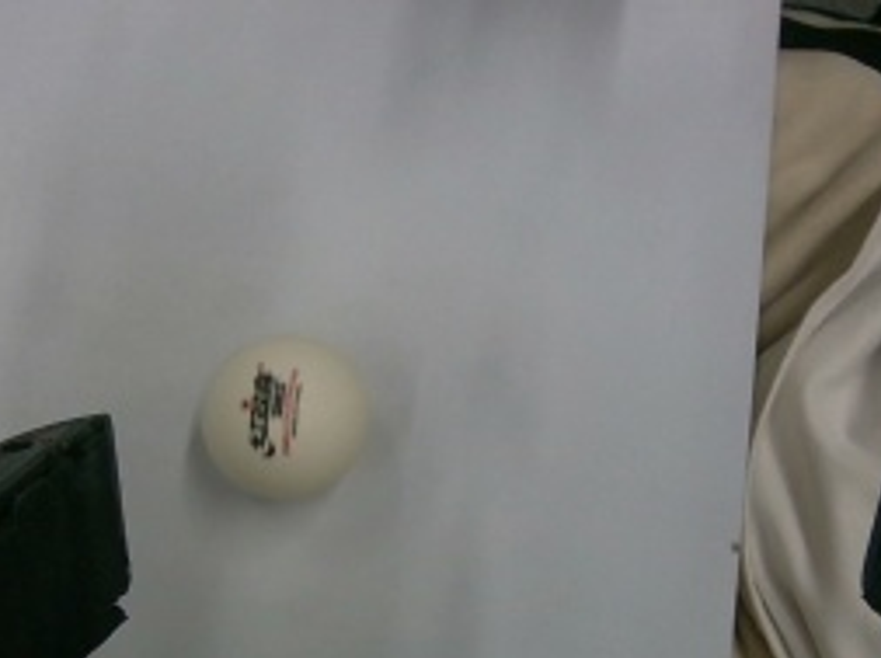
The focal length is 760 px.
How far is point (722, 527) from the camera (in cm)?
21.0
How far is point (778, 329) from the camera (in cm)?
27.6
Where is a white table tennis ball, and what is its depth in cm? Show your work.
Location: (283, 419)
Edges: (203, 417), (367, 417)
Apparent size = 367 - 203 = 164 px
True size ≈ 3.8 cm
Depth = focal length · true size / apparent size = 760 · 3.8 / 164 = 17.6 cm
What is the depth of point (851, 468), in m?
0.24
